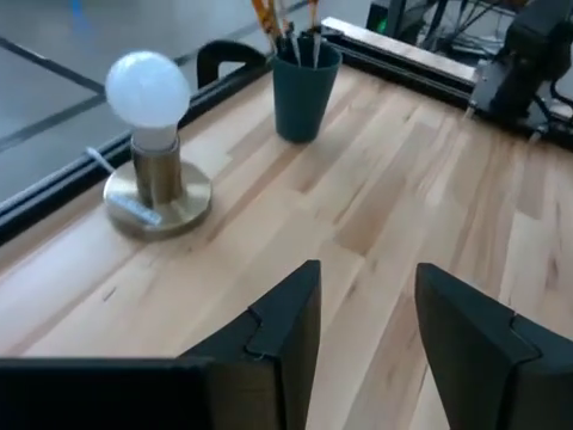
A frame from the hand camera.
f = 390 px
What is the maximum extent of the dark cup?
(1) 47.6 centimetres
(2) 30.0 centimetres
(3) 19.0 centimetres
(4) 12.0 centimetres
4
Determine the physical width of the dark cup.
(1) 4.6 centimetres
(2) 2.3 centimetres
(3) 6.6 centimetres
(4) 3.3 centimetres
3
